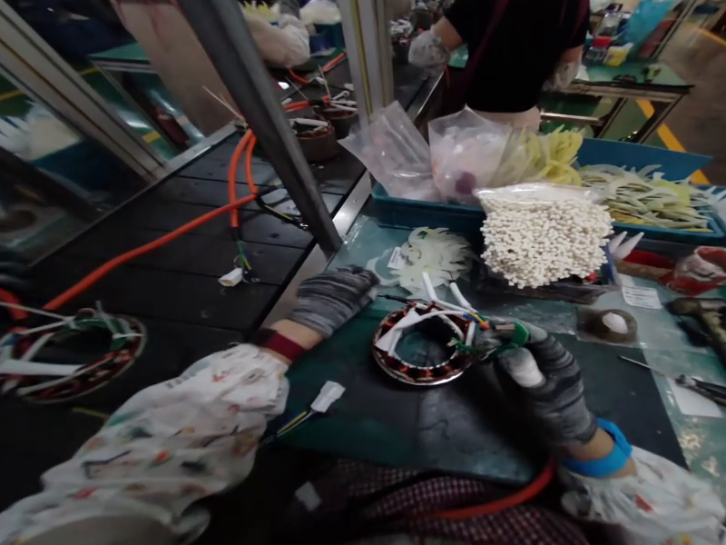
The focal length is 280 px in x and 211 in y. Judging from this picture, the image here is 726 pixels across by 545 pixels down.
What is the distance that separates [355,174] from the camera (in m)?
0.660

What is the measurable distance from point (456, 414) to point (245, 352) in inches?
10.08

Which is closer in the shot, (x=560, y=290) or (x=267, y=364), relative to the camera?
(x=267, y=364)

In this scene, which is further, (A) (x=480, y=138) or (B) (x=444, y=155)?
(B) (x=444, y=155)

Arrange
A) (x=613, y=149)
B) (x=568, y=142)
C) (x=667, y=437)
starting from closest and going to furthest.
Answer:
(x=667, y=437)
(x=568, y=142)
(x=613, y=149)

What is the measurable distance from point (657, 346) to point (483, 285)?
0.896 feet

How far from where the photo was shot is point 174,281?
53.8 centimetres

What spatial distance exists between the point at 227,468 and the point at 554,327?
1.407 ft

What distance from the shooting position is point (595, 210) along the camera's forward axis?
29.4 cm

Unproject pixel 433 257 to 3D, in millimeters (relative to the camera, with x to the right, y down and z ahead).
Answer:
(116, -33, 451)

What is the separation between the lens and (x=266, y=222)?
59.6cm

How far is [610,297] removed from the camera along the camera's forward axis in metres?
0.376

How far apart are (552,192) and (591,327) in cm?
26.2

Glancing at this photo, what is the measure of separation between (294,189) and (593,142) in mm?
515

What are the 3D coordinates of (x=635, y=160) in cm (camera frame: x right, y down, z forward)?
(47.8, -26.5, 41.6)

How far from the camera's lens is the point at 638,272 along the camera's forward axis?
38.5 centimetres

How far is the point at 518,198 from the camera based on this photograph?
0.327 meters

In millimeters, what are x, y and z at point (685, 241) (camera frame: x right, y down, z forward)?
(519, -68, 362)

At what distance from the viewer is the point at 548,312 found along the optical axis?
379mm

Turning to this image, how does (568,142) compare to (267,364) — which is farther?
(568,142)

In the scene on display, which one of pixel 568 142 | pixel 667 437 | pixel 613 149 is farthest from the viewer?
pixel 613 149

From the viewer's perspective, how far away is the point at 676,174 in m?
0.409

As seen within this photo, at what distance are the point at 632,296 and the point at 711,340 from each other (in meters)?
0.120
